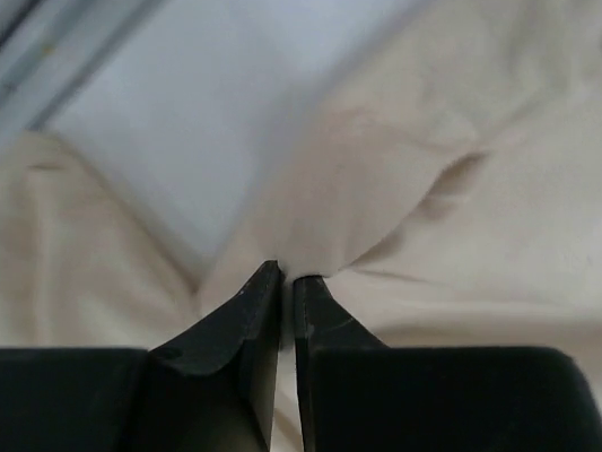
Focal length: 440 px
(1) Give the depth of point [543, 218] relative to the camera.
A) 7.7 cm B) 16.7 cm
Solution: B)
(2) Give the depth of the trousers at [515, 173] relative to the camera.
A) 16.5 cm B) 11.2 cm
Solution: A)
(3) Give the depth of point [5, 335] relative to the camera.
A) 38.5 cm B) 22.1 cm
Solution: B)
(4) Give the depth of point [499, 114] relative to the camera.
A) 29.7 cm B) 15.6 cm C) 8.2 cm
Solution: B)
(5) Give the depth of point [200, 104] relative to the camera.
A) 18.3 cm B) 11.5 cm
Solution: A)
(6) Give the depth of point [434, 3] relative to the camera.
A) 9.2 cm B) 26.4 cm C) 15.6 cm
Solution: C)
